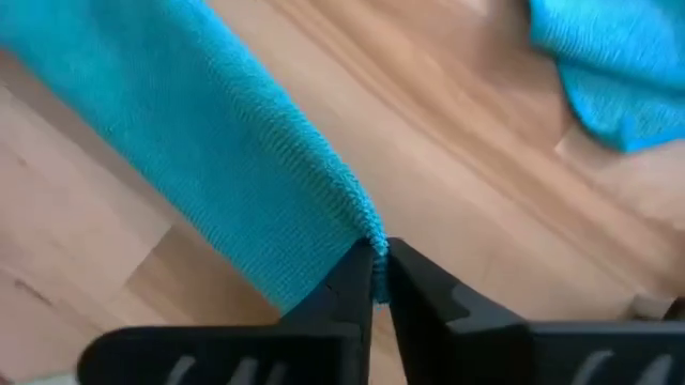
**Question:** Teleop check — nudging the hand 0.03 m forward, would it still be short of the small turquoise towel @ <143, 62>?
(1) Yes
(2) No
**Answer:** (1) Yes

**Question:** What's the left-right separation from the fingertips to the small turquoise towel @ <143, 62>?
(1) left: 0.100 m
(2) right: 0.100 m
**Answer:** (1) left: 0.100 m

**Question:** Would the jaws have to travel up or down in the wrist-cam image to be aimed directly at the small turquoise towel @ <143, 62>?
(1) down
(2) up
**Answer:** (2) up

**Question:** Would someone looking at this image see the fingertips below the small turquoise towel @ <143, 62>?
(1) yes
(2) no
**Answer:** (1) yes

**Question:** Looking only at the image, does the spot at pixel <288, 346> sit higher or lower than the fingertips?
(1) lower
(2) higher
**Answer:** (1) lower

